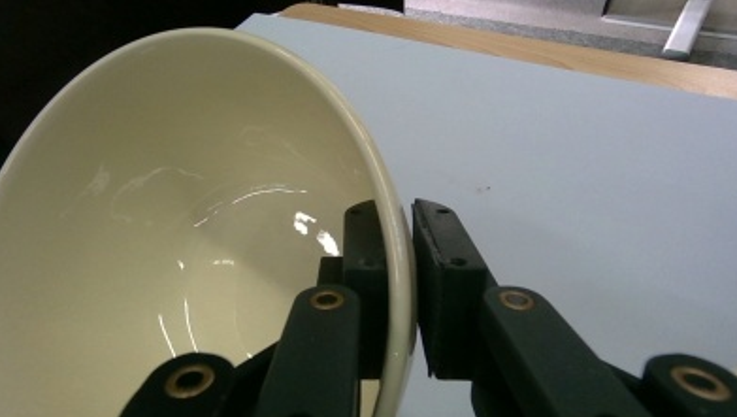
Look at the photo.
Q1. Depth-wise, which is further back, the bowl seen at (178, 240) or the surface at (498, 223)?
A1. The surface at (498, 223).

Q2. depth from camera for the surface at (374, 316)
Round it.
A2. 8 centimetres.

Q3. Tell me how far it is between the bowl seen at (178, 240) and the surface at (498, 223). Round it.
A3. 18 centimetres.

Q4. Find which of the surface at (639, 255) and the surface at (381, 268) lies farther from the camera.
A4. The surface at (639, 255).

